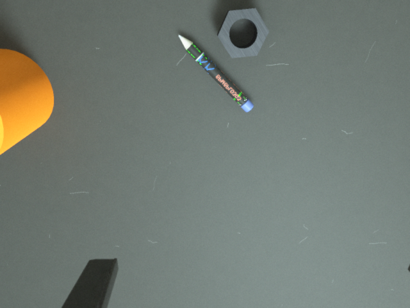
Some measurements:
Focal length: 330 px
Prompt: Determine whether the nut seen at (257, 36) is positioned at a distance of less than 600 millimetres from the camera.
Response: yes

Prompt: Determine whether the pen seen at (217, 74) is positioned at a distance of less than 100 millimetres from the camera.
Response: no

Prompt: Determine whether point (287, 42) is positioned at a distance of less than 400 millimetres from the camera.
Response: yes

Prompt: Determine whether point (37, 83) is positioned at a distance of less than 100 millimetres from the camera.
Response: no

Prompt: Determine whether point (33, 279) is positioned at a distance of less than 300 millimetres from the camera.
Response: no

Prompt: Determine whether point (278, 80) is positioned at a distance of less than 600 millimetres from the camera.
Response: yes

